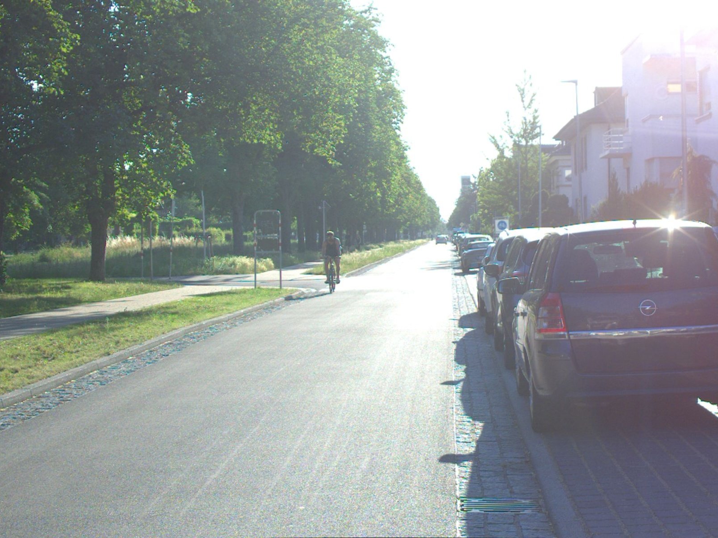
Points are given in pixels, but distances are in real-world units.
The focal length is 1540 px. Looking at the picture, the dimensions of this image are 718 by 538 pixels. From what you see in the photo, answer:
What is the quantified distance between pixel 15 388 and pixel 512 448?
624 cm

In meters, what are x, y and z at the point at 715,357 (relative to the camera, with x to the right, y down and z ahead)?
(2.62, 0.65, 11.27)

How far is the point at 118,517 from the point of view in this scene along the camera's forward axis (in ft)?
28.6

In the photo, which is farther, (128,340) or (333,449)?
(128,340)

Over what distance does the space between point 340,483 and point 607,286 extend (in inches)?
107

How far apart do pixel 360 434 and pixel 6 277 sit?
2313cm

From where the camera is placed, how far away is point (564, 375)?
37.0 ft

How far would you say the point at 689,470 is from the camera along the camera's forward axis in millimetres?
10103

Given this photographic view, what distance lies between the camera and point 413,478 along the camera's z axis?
33.5 ft

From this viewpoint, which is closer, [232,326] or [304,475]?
[304,475]

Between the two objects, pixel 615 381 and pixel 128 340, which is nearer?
pixel 615 381

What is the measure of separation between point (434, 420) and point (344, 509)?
4274 millimetres

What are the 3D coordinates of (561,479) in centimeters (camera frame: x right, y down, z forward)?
(132, 137, 1003)

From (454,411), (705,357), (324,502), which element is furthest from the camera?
(454,411)

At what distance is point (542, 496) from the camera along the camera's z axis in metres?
9.48

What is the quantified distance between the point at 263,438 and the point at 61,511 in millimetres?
3210

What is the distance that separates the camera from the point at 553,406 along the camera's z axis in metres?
11.9

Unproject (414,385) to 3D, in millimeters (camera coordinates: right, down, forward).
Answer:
(582, 1219, 16176)

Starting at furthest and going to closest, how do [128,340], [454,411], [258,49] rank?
[258,49] > [128,340] > [454,411]

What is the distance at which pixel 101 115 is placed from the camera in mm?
34761

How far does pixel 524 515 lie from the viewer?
8.95m

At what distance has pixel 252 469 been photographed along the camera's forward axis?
10485mm

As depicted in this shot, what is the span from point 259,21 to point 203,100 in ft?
8.88
